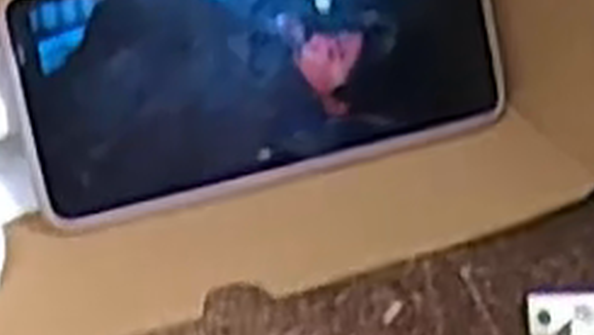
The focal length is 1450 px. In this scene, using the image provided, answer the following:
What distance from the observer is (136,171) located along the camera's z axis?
1.527 ft

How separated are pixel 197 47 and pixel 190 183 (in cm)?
4.4

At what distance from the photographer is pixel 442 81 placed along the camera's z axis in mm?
504

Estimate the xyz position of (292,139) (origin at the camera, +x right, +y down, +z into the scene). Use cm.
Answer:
(-0.2, -0.9, 48.1)

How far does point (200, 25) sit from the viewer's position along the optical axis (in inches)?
18.47

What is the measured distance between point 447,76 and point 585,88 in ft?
0.168

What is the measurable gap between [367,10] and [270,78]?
0.041 meters

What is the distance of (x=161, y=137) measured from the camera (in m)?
0.468

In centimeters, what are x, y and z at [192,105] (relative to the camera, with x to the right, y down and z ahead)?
(-3.4, -2.0, 47.1)

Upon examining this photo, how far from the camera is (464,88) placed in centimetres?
50.8

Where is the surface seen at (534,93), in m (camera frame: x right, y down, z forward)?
(0.082, -0.025, 0.504)

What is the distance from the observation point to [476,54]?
50.7cm

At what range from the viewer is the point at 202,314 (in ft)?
1.437

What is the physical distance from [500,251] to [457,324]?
0.039 metres

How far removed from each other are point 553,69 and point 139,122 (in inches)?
5.55

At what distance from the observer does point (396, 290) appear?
44.8 cm

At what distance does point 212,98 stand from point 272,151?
0.027 metres

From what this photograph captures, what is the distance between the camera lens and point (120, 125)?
46.3 cm
